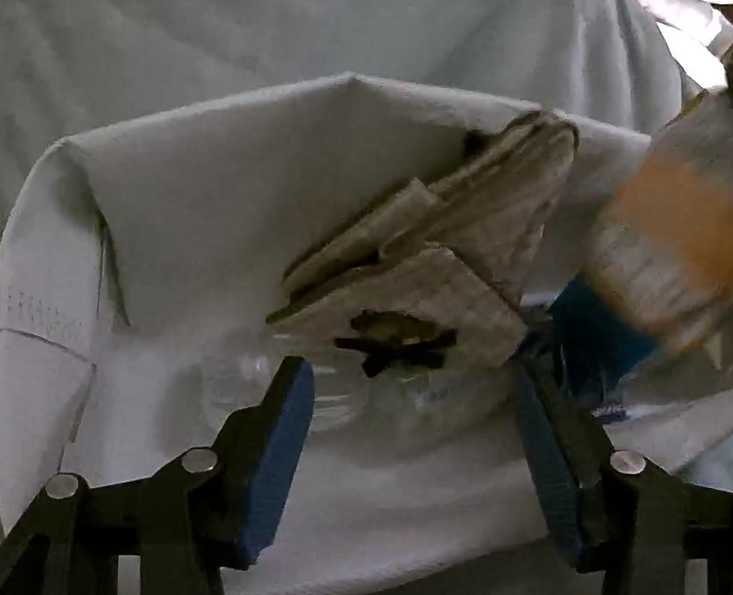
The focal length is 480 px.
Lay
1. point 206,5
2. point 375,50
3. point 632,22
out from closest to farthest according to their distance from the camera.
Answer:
point 206,5 → point 375,50 → point 632,22

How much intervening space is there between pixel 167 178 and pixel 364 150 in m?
0.07

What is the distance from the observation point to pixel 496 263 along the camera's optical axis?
0.530ft

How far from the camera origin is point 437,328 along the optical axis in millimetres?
168

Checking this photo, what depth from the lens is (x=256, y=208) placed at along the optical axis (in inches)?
6.46

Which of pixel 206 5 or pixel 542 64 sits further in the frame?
pixel 542 64

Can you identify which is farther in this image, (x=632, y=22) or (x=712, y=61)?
(x=712, y=61)

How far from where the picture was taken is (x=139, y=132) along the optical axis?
0.12 meters

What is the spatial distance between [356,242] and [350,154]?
0.105 feet

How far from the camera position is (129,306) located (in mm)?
162

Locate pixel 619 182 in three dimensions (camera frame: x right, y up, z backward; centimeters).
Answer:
(12.2, 5.4, -20.4)

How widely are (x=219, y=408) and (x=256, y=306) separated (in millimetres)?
42

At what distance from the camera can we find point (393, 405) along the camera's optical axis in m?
0.18

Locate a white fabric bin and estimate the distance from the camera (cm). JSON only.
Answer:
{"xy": [44, 308], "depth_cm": 9.4}

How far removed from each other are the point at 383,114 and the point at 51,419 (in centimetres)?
14.1

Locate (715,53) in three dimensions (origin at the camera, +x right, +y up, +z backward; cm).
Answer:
(183.9, 125.8, -180.1)

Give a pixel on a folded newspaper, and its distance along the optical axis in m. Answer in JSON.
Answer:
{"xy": [443, 253], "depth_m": 0.156}

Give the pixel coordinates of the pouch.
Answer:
(684, 230)

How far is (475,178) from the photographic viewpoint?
0.15m

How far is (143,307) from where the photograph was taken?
6.48 inches

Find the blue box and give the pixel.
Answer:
(591,331)
